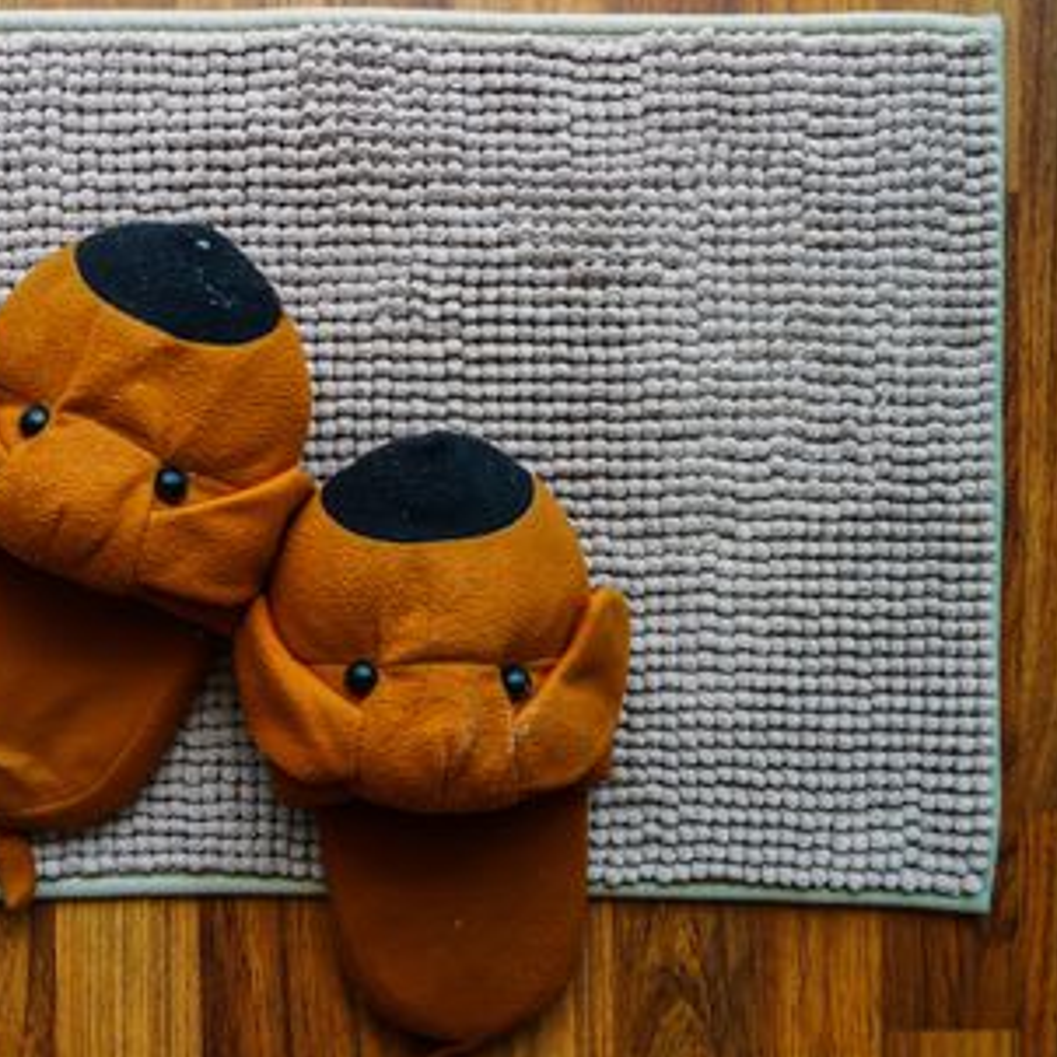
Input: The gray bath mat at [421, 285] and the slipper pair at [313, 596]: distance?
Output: 162 millimetres
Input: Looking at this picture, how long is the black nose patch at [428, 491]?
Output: 90 millimetres
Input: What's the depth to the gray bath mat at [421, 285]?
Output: 1023 millimetres
